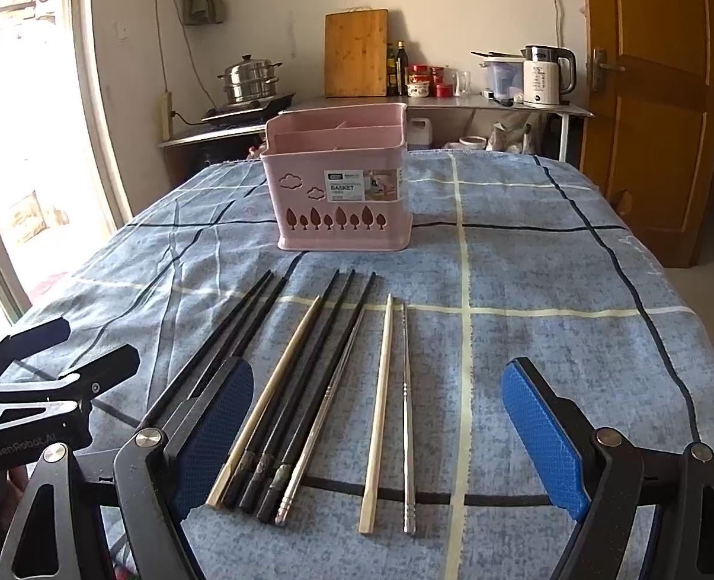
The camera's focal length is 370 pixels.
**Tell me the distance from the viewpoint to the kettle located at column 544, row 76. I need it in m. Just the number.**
0.996

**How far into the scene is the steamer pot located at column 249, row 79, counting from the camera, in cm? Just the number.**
135.8

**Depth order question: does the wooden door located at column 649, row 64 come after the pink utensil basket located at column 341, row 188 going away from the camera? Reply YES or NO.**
YES

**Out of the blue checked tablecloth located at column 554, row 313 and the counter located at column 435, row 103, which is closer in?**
blue checked tablecloth

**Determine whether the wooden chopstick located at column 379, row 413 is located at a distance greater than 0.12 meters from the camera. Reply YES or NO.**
YES

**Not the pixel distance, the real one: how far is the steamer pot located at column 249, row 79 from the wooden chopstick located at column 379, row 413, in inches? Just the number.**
62.6

